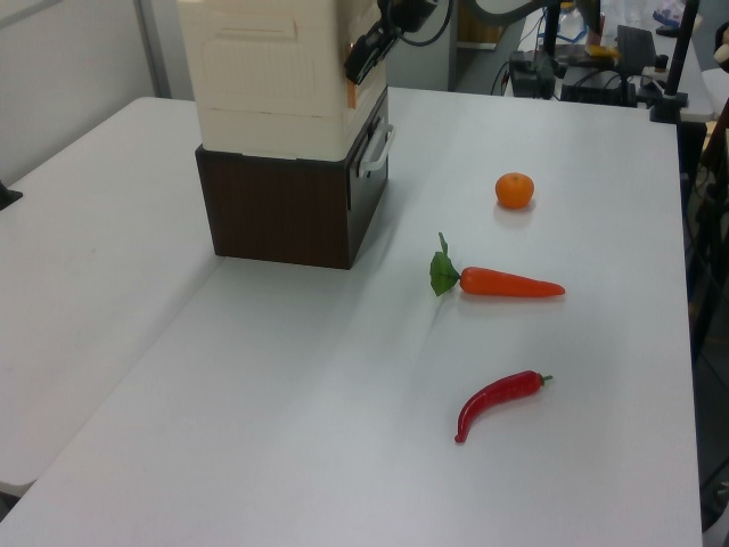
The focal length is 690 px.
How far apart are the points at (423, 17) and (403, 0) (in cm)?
3.8
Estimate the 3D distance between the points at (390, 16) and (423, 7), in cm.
4.8
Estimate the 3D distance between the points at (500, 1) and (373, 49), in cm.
21.8
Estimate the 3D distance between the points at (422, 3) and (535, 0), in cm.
19.4
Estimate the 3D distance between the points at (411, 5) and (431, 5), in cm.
3.7
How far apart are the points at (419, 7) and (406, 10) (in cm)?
1.9
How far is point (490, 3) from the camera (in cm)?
82.8
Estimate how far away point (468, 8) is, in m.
0.860
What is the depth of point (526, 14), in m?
0.838
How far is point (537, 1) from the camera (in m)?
0.822
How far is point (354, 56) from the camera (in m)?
1.017
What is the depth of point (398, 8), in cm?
96.3
